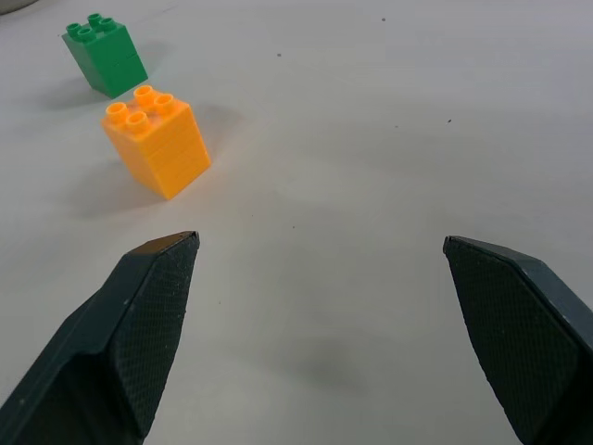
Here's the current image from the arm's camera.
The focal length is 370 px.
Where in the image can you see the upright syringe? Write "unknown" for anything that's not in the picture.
unknown

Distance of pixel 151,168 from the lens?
That's 6 inches.

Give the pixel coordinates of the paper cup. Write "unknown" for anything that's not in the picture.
unknown

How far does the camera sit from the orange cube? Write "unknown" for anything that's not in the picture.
Roughly 6 inches.

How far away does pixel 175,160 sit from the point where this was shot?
7 inches from the camera.

